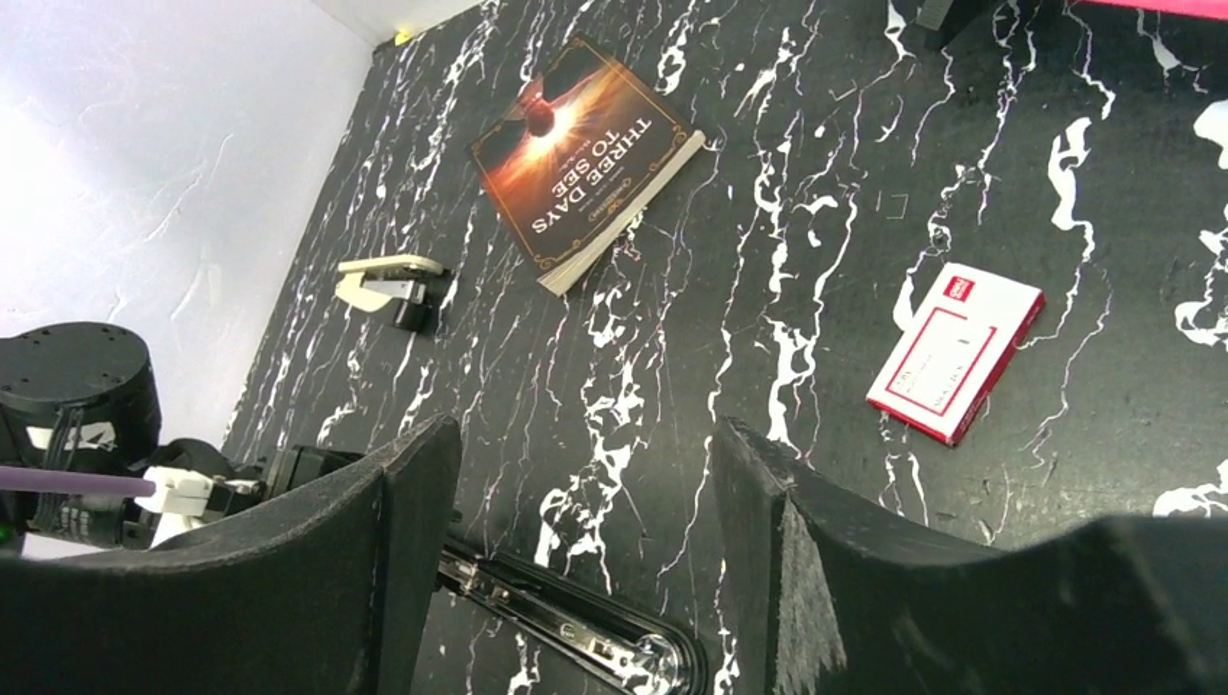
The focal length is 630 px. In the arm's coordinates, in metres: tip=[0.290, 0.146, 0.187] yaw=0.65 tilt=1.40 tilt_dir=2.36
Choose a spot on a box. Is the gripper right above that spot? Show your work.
Box: at (978, 310)
Where the gripper would land: (848, 537)
Offset right in the image: about 0.074 m
Offset up in the image: about 0.079 m
Image right, in the arm's axes = (cos(yaw), sin(yaw)) = (cos(0.65), sin(0.65)) = (0.796, 0.605)
Image up, in the arm's axes = (-sin(yaw), cos(yaw)) = (-0.605, 0.796)
Move = offset right * image right + offset up * image up = 0.074 * (0.796, 0.605) + 0.079 * (-0.605, 0.796) = (0.011, 0.108) m
New position = tip + move = (0.290, 0.146) + (0.011, 0.108) = (0.301, 0.254) m
Distance to move = sqrt(0.011^2 + 0.108^2) = 0.109 m
Lined up (within 0.02 m)? 0.109 >= 0.02, so no
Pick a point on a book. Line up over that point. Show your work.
Book: at (590, 141)
Where the gripper would land: (848, 537)
Offset right in the image: about -0.130 m
Offset up in the image: about 0.303 m
Image right, in the arm's axes = (cos(yaw), sin(yaw)) = (cos(0.65), sin(0.65)) = (0.796, 0.605)
Image up, in the arm's axes = (-sin(yaw), cos(yaw)) = (-0.605, 0.796)
Move = offset right * image right + offset up * image up = -0.130 * (0.796, 0.605) + 0.303 * (-0.605, 0.796) = (-0.287, 0.163) m
New position = tip + move = (0.290, 0.146) + (-0.287, 0.163) = (0.003, 0.309) m
Distance to move = sqrt((-0.287)^2 + 0.163^2) = 0.330 m
Already lined up (within 0.02 m)? 0.330 >= 0.02, so no
